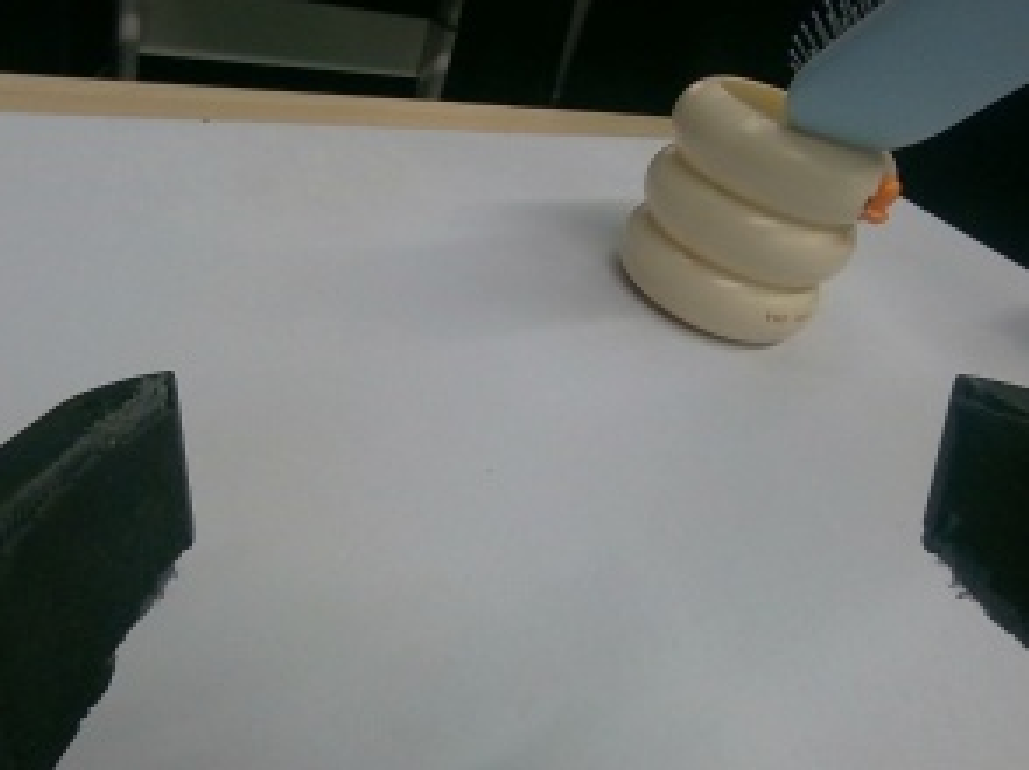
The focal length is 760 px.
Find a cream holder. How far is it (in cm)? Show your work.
Pixel: (740, 236)
Opposite edges: (684, 321), (797, 132)
Size in pixels = sqrt((797 - 684)**2 + (321 - 132)**2) = 220 px
Actual size ~ 9.4 cm
Depth = focal length * actual size / size in pixels = 760 * 9.4 / 220 = 32.5 cm
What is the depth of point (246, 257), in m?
0.300
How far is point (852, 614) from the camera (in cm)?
24.3
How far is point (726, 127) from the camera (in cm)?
31.9
